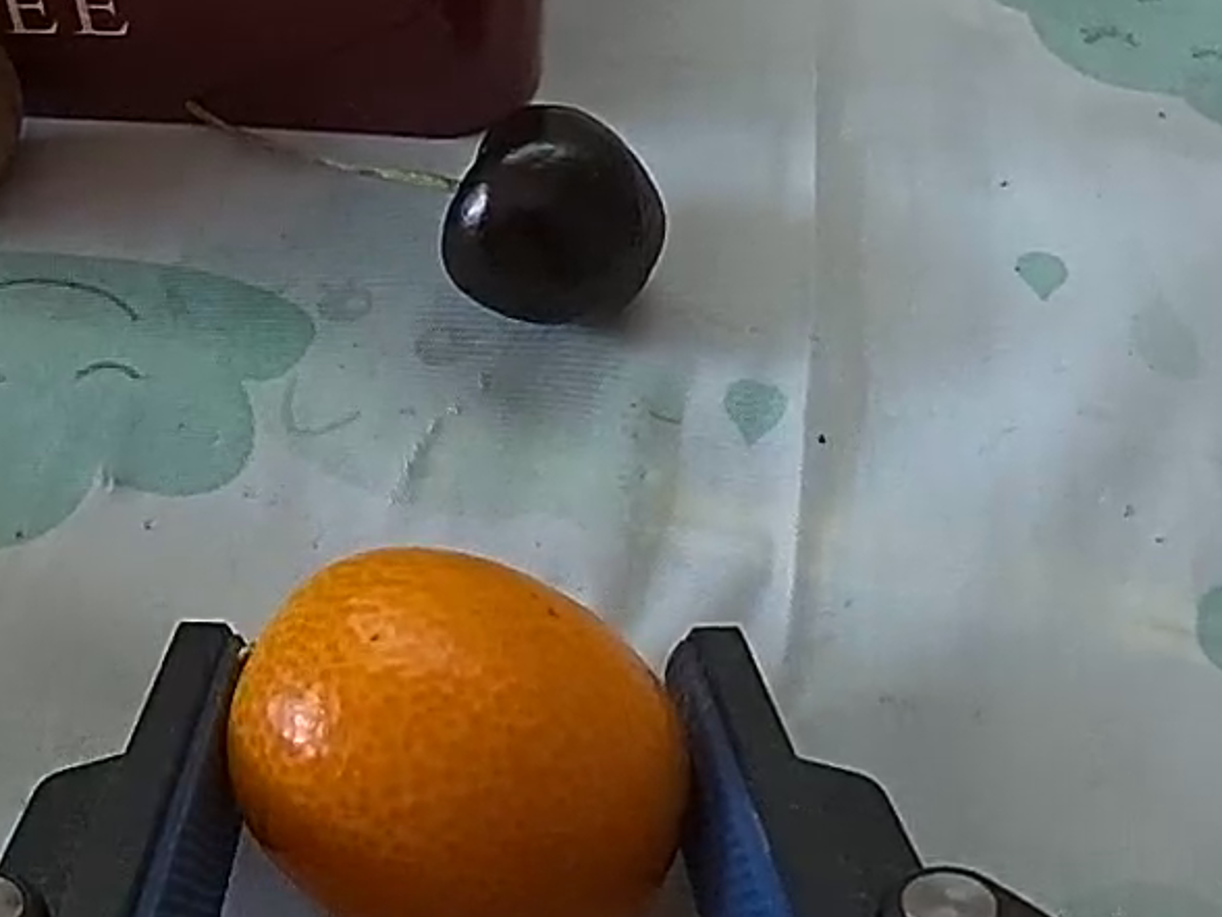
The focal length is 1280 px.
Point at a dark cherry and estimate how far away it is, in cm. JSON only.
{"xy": [560, 225], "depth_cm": 14.6}
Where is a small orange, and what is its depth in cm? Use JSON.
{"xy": [456, 749], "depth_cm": 9.3}
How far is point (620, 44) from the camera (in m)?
0.191
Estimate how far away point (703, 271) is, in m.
0.164
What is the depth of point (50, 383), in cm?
15.2
